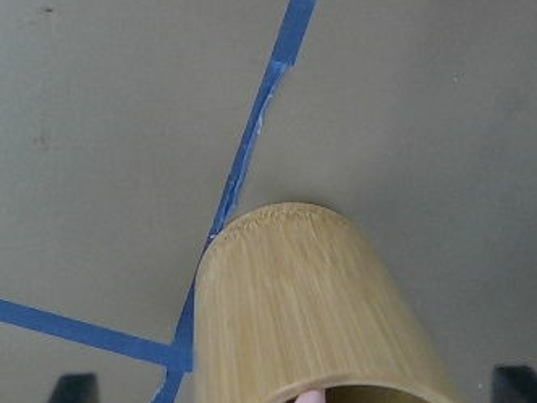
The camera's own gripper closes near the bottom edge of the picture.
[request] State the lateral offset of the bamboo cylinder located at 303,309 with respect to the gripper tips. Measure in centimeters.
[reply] right 0.8cm
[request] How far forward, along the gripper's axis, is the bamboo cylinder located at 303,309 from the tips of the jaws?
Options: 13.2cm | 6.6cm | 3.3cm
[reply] 6.6cm
